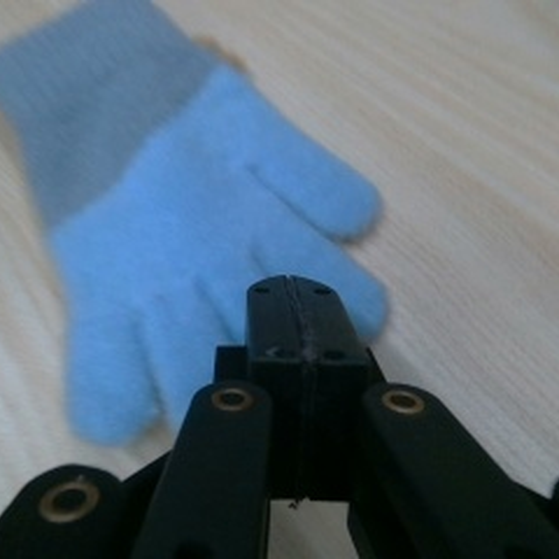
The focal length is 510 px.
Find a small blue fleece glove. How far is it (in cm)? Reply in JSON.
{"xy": [194, 199], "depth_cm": 12.5}
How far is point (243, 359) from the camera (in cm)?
8.8
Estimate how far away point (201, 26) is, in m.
0.164
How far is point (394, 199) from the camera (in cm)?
13.4
